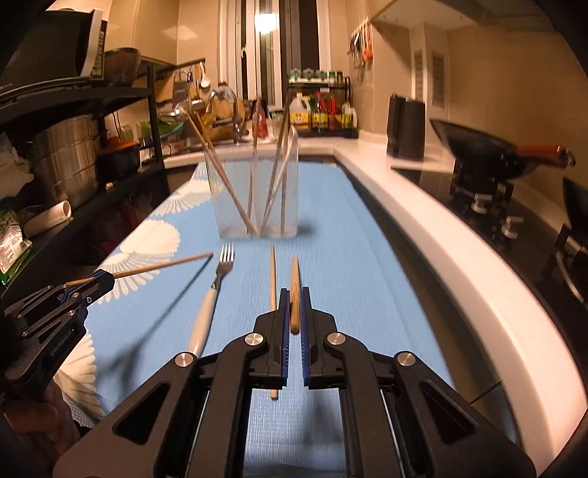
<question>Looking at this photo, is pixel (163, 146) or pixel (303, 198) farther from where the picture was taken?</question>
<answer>pixel (163, 146)</answer>
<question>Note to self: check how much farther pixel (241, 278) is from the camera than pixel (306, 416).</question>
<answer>0.150 metres</answer>
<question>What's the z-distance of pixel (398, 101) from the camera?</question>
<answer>0.614 metres</answer>
